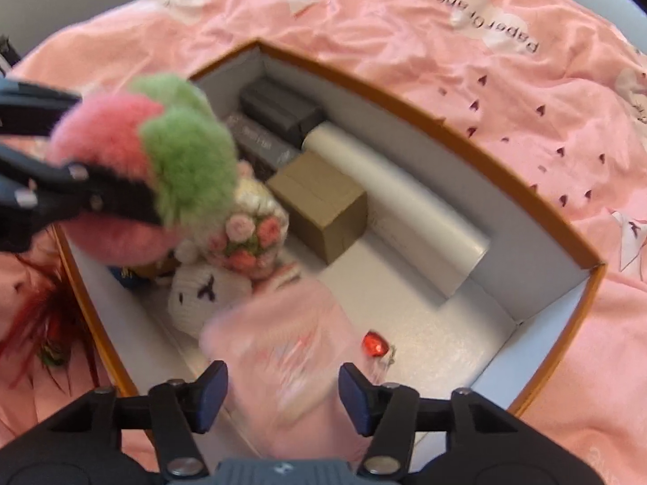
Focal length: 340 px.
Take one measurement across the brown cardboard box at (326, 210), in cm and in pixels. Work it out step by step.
True size ≈ 7.8 cm
Edge pixels: (283, 167), (356, 239)
Size in the image = √((356 - 283)² + (239 - 167)²) = 103 px
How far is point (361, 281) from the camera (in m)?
0.25
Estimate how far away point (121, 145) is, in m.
0.11
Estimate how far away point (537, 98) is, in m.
0.26
